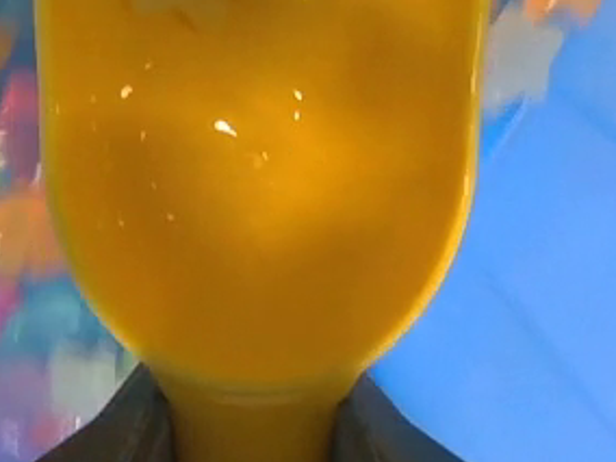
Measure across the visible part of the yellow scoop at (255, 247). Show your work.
Actual size ≈ 5.4 cm
Edges: (66, 247), (454, 247)
Size in the image = 454 − 66 = 388 px
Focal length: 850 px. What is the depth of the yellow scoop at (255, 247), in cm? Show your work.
Distance = focal length × actual size / size in the image = 850 × 5.4 / 388 = 11.8 cm
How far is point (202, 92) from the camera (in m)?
0.117
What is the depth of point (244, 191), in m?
0.118
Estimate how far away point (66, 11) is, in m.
0.113
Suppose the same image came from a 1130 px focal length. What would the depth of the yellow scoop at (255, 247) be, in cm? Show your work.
Distance = focal length × actual size / size in the image = 1130 × 5.4 / 388 = 15.7 cm
